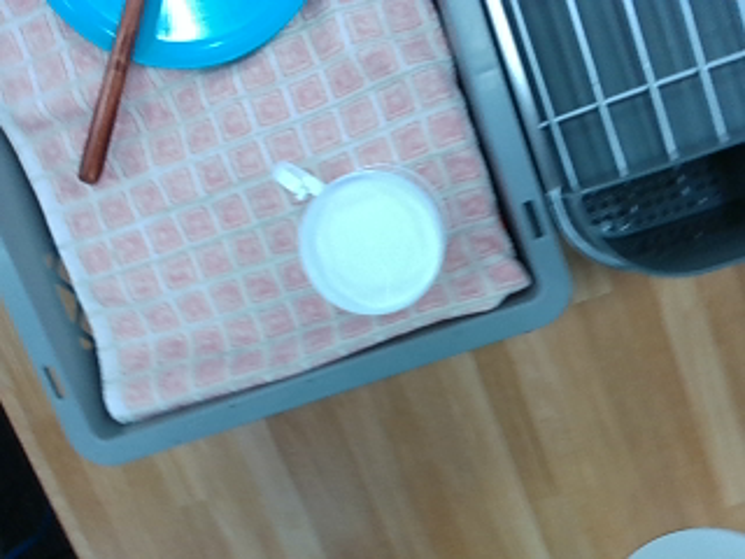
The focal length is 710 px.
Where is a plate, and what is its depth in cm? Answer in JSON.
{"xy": [185, 33], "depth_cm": 38.0}
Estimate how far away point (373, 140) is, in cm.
38.9
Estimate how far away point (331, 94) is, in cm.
38.9
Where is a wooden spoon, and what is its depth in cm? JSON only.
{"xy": [110, 96], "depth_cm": 37.9}
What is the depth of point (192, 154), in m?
0.399
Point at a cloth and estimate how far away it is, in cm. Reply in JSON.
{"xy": [201, 303], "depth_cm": 41.6}
